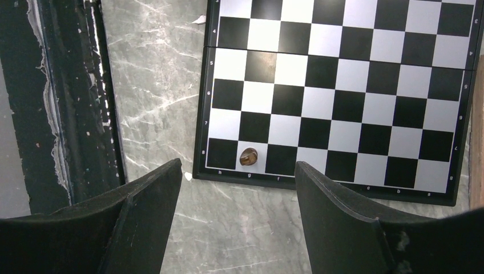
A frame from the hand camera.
Q: Hey, is the board located at column 337, row 85 within 40 cm of your fingertips right now? (Y/N)
A: Y
